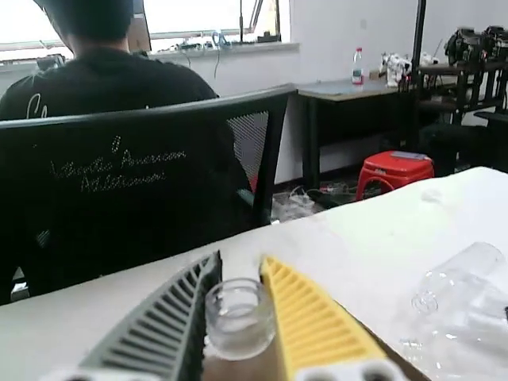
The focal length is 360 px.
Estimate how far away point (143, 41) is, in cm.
183.9
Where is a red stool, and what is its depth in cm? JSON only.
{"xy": [394, 168], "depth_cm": 162.8}
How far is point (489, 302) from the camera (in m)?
0.336
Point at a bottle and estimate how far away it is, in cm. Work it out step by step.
Pixel: (357, 77)
Edges: (357, 48), (357, 84)
Span in the image = 84 − 48 = 36 px
Physical span ≈ 19.6 cm
Depth = focal length × physical span ÷ span in the image = 360 × 19.6 ÷ 36 = 196.0 cm
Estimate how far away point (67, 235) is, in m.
0.580
